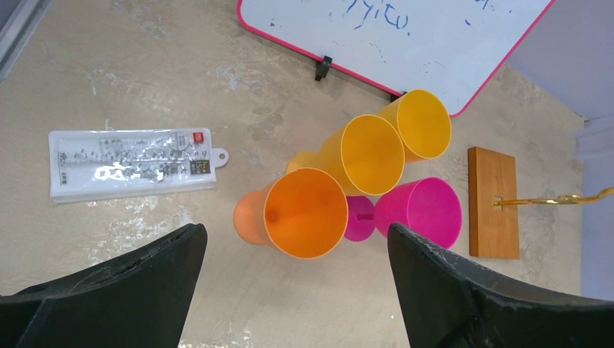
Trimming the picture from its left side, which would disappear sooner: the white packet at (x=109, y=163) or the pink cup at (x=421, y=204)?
the white packet
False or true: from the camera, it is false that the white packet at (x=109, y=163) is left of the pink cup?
false
